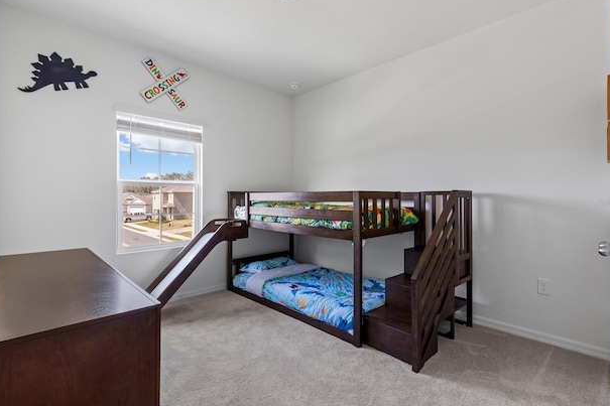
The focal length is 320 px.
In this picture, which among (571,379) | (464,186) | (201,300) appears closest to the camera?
(571,379)

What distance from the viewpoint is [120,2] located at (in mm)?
2379

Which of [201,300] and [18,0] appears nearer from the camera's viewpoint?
[18,0]

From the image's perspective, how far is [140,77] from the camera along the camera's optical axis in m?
3.10

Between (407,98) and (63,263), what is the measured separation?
121 inches

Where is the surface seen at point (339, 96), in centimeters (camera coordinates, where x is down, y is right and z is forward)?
(-129, 42, 385)

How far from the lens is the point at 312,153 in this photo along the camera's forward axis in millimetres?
4199

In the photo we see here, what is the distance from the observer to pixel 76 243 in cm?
278

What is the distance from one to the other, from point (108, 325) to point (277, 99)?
3.81 metres

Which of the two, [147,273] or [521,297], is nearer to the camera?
[521,297]

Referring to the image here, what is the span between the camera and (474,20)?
2.56 m

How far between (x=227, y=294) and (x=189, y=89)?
89.5 inches

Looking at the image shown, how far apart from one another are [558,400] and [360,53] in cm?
304

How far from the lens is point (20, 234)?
2512 millimetres

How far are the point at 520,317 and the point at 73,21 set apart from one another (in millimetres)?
4353

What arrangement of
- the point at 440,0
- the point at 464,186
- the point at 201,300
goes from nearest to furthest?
the point at 440,0 → the point at 464,186 → the point at 201,300

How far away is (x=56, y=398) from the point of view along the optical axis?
2.72 feet

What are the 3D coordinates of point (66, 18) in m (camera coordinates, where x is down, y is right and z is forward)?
(-1.49, -1.93, 2.62)

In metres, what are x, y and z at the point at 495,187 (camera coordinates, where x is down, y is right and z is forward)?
(-0.13, 1.59, 2.63)

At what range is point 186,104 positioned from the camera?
3420 millimetres

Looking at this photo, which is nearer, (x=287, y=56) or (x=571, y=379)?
(x=571, y=379)

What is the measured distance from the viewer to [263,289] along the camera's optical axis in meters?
3.23

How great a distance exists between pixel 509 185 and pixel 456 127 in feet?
2.25
